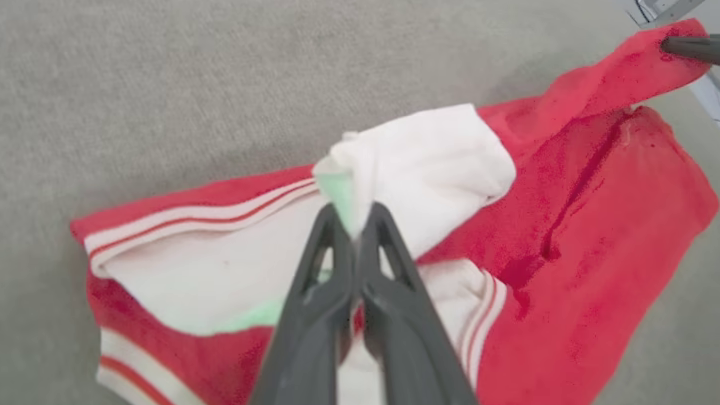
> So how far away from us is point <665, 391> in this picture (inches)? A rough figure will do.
Looks like 13 inches.
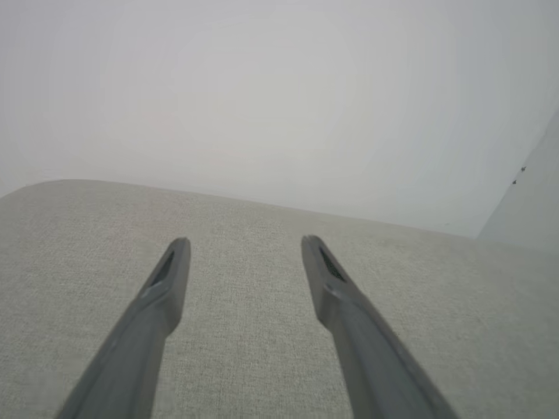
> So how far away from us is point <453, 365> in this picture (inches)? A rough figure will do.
Looks like 11 inches.
